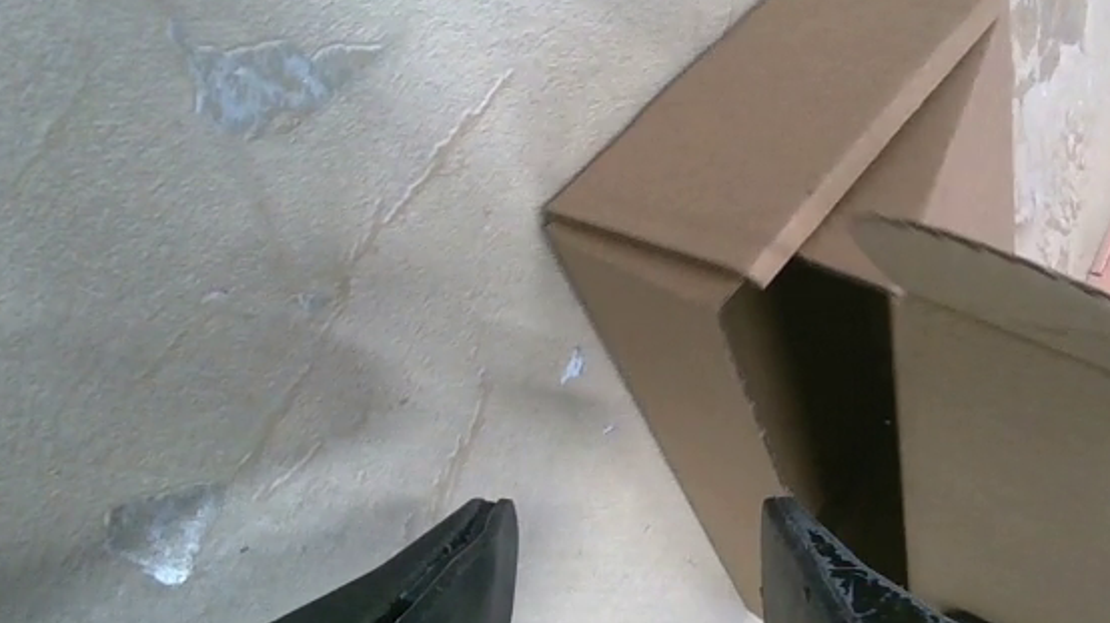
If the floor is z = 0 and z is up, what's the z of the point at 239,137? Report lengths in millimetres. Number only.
0

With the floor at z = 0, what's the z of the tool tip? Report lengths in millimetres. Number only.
45

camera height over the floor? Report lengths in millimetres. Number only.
131

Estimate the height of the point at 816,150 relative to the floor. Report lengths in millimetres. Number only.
44

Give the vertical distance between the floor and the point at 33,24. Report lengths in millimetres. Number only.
0

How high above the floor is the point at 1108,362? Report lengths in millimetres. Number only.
107

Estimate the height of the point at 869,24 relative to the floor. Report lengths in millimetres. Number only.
33

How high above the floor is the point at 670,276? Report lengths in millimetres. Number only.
34

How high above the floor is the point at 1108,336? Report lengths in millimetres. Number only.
107

